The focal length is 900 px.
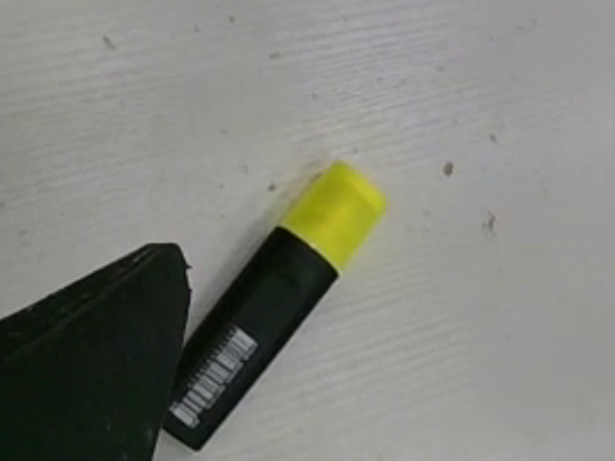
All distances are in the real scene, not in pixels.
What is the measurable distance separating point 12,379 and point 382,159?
24.8cm

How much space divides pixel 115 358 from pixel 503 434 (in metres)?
0.24

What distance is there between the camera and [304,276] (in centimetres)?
30.3

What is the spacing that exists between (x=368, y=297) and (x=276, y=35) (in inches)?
3.97

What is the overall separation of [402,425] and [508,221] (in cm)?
8.9

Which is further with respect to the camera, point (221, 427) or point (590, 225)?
point (590, 225)

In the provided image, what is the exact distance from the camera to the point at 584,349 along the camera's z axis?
0.35 metres

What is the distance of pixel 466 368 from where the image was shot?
1.095ft

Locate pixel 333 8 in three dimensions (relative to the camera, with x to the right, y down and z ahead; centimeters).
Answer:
(1.0, -8.4, 33.8)

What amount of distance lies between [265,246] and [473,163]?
0.09 m

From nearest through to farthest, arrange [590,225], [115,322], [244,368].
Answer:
[115,322]
[244,368]
[590,225]

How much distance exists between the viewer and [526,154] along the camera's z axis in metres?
0.36

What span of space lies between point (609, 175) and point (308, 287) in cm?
14.7

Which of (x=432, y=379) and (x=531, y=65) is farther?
(x=531, y=65)

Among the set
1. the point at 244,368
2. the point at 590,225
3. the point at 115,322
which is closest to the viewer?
the point at 115,322

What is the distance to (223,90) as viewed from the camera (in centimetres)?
32.0

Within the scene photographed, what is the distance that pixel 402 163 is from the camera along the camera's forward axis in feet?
1.11

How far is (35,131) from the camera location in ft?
0.98

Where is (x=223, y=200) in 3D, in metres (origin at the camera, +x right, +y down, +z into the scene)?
(-0.028, -0.011, 0.315)

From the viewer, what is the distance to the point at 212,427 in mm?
294

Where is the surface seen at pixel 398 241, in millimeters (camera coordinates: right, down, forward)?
(34, 4, 333)

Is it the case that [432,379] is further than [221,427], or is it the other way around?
[432,379]

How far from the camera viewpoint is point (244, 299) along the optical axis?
0.30 m
